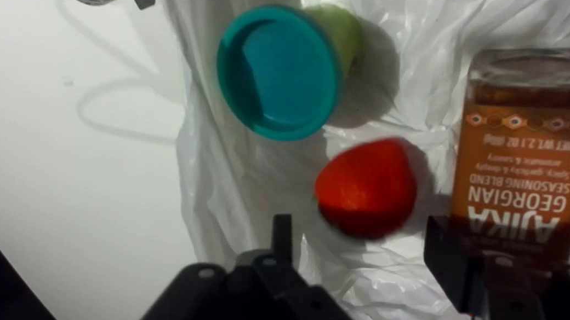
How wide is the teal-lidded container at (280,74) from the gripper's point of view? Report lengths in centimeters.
5.0 centimeters
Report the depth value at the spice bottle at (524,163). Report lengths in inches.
5.2 inches
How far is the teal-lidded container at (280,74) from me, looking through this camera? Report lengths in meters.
0.155 meters
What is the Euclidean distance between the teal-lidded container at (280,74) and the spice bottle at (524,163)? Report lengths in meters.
0.091 meters
